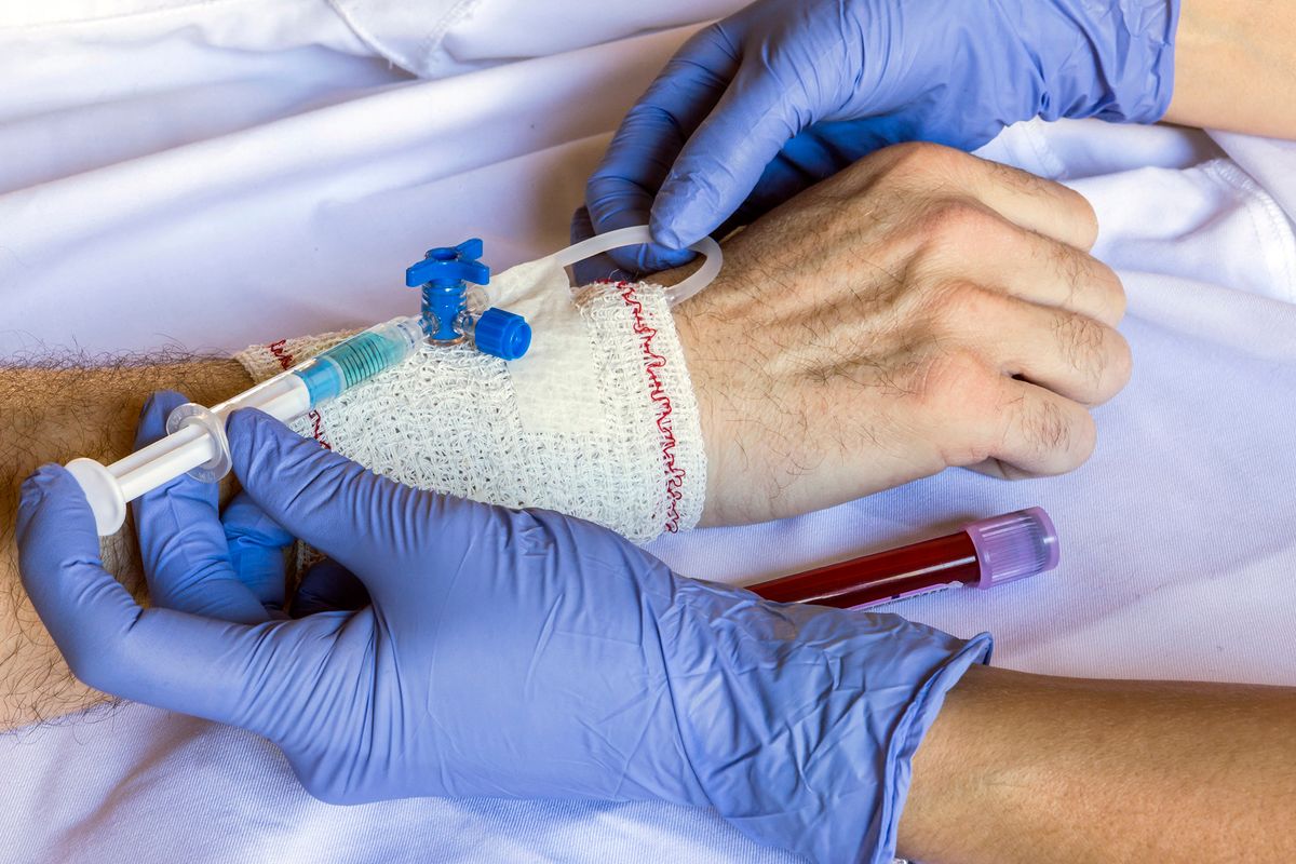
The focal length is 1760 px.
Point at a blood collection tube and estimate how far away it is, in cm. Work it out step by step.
Pixel: (928, 564)
Edge pixels: (750, 590), (1055, 538)
Size in the image = sqrt((1055 - 750)^2 + (590 - 538)^2) = 309 px
True size ≈ 6.4 cm
Distance from the camera = focal length * true size / size in the image = 1760 * 6.4 / 309 = 36.5 cm
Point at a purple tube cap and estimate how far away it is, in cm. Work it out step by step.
Pixel: (1013, 545)
Edge pixels: (976, 556), (1056, 534)
Size in the image = sqrt((1056 - 976)^2 + (556 - 534)^2) = 83 px
True size ≈ 1.7 cm
Distance from the camera = focal length * true size / size in the image = 1760 * 1.7 / 83 = 36.0 cm
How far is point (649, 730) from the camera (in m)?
0.315
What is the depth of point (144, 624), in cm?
29.5
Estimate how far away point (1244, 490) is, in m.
0.380
